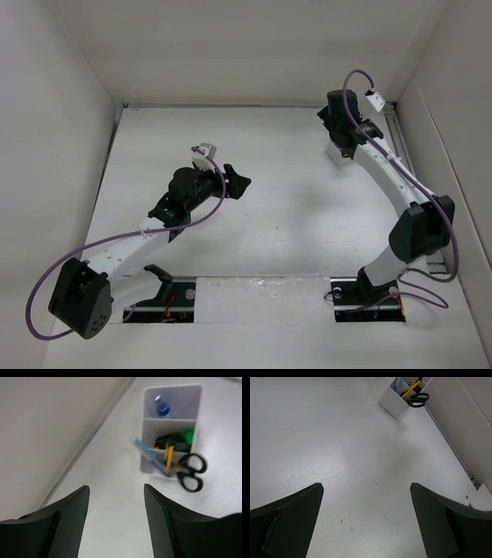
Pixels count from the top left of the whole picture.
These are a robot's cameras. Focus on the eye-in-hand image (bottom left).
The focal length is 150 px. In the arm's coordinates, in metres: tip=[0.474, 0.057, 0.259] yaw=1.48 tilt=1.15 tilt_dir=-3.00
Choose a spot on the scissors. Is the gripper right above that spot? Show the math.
Scissors: at (190, 473)
Where the gripper would land: (166, 494)
Offset right in the picture ≈ 0.061 m
Offset up in the picture ≈ 0.031 m
Picture right, in the arm's axes = (cos(yaw), sin(yaw)) = (cos(1.48), sin(1.48)) = (0.091, 0.996)
Picture up, in the arm's axes = (-sin(yaw), cos(yaw)) = (-0.996, 0.091)
Move = offset right × picture right + offset up × picture up = 0.061 × (0.091, 0.996) + 0.031 × (-0.996, 0.091) = (-0.025, 0.064) m
Goal = tip + move = (0.474, 0.057) + (-0.025, 0.064) = (0.449, 0.121) m
Length of the move = √((-0.025)² + 0.064²) = 0.069 m
Lined up (within 0.02 m)? 0.069 ≥ 0.02, so no
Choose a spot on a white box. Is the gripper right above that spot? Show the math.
White box: at (149, 465)
Where the gripper would land: (166, 494)
Offset right in the picture ≈ -0.015 m
Offset up in the picture ≈ 0.058 m
Picture right, in the arm's axes = (cos(yaw), sin(yaw)) = (cos(1.48), sin(1.48)) = (0.091, 0.996)
Picture up, in the arm's axes = (-sin(yaw), cos(yaw)) = (-0.996, 0.091)
Move = offset right × picture right + offset up × picture up = -0.015 × (0.091, 0.996) + 0.058 × (-0.996, 0.091) = (-0.059, -0.010) m
Goal = tip + move = (0.474, 0.057) + (-0.059, -0.010) = (0.415, 0.047) m
Length of the move = √((-0.059)² + (-0.010)²) = 0.060 m
Lined up (within 0.02 m)? 0.060 ≥ 0.02, so no
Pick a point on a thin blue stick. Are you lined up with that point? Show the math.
Thin blue stick: at (149, 454)
Where the gripper would land: (166, 494)
Offset right in the picture ≈ -0.006 m
Offset up in the picture ≈ 0.073 m
Picture right, in the arm's axes = (cos(yaw), sin(yaw)) = (cos(1.48), sin(1.48)) = (0.091, 0.996)
Picture up, in the arm's axes = (-sin(yaw), cos(yaw)) = (-0.996, 0.091)
Move = offset right × picture right + offset up × picture up = -0.006 × (0.091, 0.996) + 0.073 × (-0.996, 0.091) = (-0.073, 0.001) m
Goal = tip + move = (0.474, 0.057) + (-0.073, 0.001) = (0.401, 0.058) m
Length of the move = √((-0.073)² + 0.001²) = 0.073 m
Lined up (within 0.02 m)? 0.073 ≥ 0.02, so no
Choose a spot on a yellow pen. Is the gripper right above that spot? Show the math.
Yellow pen: at (167, 456)
Where the gripper would land: (166, 494)
Offset right in the picture ≈ 0.027 m
Offset up in the picture ≈ 0.065 m
Picture right, in the arm's axes = (cos(yaw), sin(yaw)) = (cos(1.48), sin(1.48)) = (0.091, 0.996)
Picture up, in the arm's axes = (-sin(yaw), cos(yaw)) = (-0.996, 0.091)
Move = offset right × picture right + offset up × picture up = 0.027 × (0.091, 0.996) + 0.065 × (-0.996, 0.091) = (-0.062, 0.033) m
Goal = tip + move = (0.474, 0.057) + (-0.062, 0.033) = (0.412, 0.090) m
Length of the move = √((-0.062)² + 0.033²) = 0.070 m
Lined up (within 0.02 m)? 0.070 ≥ 0.02, so no
